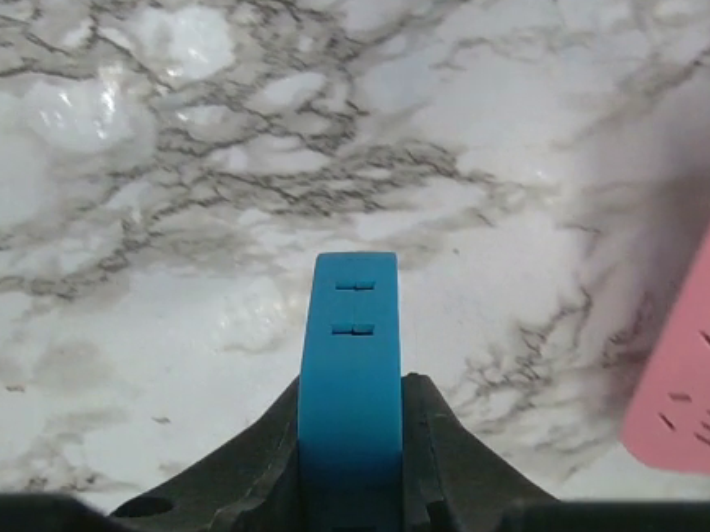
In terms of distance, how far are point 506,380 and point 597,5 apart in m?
0.141

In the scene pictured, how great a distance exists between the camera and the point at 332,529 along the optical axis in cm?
11.2

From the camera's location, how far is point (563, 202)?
23.3 centimetres

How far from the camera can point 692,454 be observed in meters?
0.224

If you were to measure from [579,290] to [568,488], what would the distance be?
9.7cm

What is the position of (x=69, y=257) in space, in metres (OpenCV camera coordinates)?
(-0.099, -0.003, 0.229)

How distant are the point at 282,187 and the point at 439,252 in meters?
0.061

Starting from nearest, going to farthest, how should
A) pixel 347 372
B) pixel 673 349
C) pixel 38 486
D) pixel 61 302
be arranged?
pixel 347 372
pixel 673 349
pixel 61 302
pixel 38 486

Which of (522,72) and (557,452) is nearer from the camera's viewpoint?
(522,72)

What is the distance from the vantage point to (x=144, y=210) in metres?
0.225

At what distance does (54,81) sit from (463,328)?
0.536ft

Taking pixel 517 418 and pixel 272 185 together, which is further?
pixel 517 418

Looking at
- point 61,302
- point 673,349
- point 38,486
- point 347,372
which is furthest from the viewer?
point 38,486

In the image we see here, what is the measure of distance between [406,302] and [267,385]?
0.208ft

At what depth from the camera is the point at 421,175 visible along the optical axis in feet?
0.743

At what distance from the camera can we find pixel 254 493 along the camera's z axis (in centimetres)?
8.0

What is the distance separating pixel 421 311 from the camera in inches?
9.59

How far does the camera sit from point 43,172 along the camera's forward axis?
0.219 meters

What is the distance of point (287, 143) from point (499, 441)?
15.0 cm

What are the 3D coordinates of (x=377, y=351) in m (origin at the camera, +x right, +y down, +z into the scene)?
(0.004, 0.015, 0.114)

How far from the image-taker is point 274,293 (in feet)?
0.780

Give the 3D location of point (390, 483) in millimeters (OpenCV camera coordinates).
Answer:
(6, 37, 106)

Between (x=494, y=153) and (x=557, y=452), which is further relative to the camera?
(x=557, y=452)
